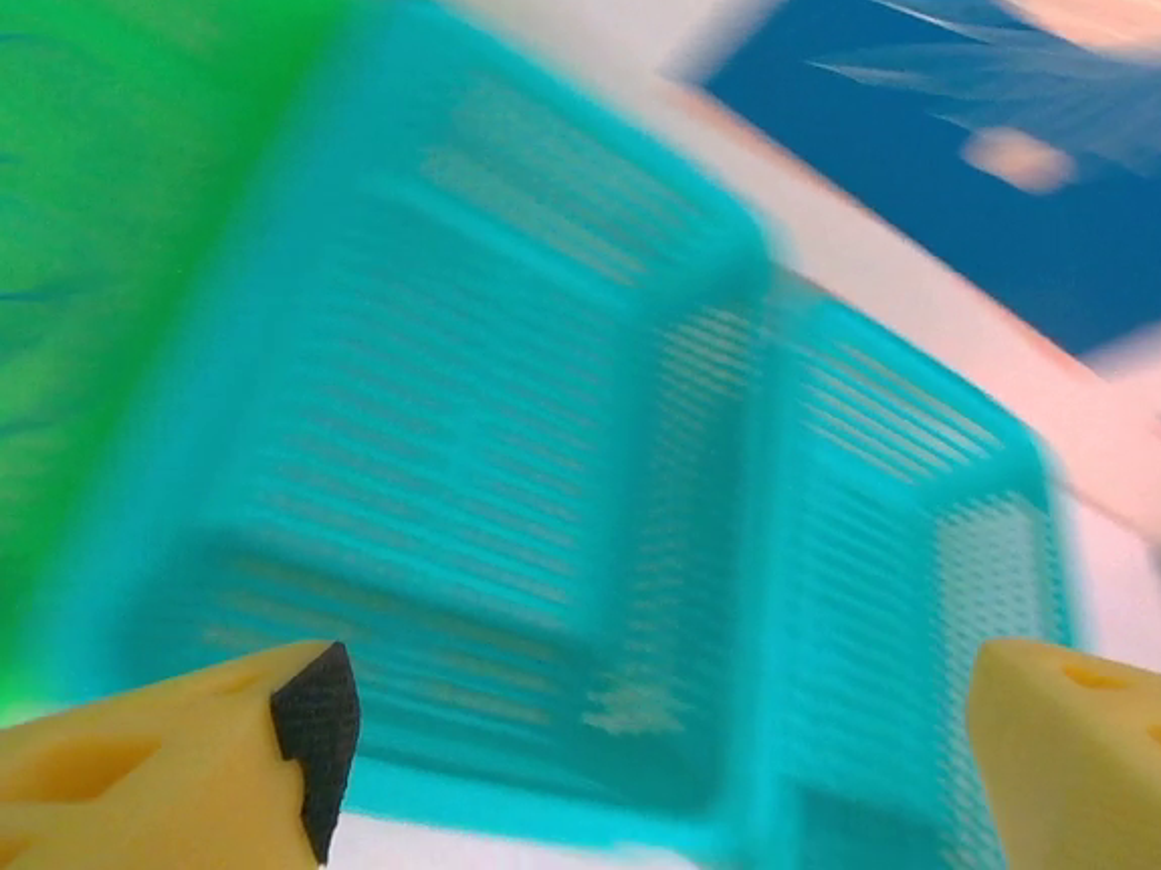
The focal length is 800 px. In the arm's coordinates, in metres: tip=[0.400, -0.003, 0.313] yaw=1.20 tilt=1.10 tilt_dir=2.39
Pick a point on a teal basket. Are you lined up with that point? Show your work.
Teal basket: pixel (441, 437)
Where the gripper would land if lowered straight down: (211, 795)
Offset right in the image ≈ 0.070 m
Offset up in the image ≈ 0.171 m
Image right, in the arm's axes = (cos(yaw), sin(yaw)) = (cos(1.20), sin(1.20)) = (0.362, 0.932)
Image up, in the arm's axes = (-sin(yaw), cos(yaw)) = (-0.932, 0.362)
Move = offset right · image right + offset up · image up = 0.070 · (0.362, 0.932) + 0.171 · (-0.932, 0.362) = (-0.134, 0.127) m
Target = tip + move = (0.400, -0.003) + (-0.134, 0.127) = (0.266, 0.124) m
Distance to move = √((-0.134)² + 0.127²) = 0.185 m
Lined up (within 0.02 m)? 0.185 ≥ 0.02, so no
